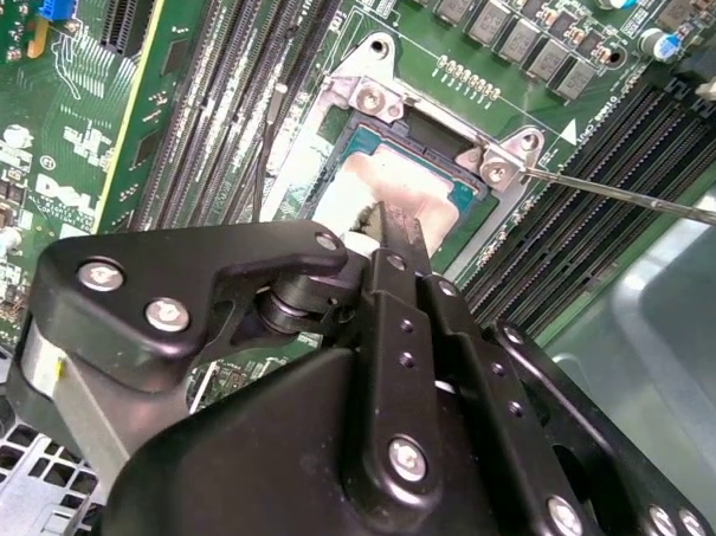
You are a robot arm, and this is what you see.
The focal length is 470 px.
What distance separates the spot at (684, 117) from the camera?
a: 9.7 inches
b: 5.7 inches
b
What distance separates the spot at (475, 89) from the camera?
a: 3.7 inches
b: 5.7 inches
b
What distance separates the spot at (656, 505) from the camera?
a: 3.4 inches
b: 1.6 inches
c: 7.0 inches
d: 0.8 inches
a
What distance separates the spot at (567, 520) from the camera?
a: 2.6 inches
b: 0.7 inches
c: 1.1 inches
d: 1.7 inches
a
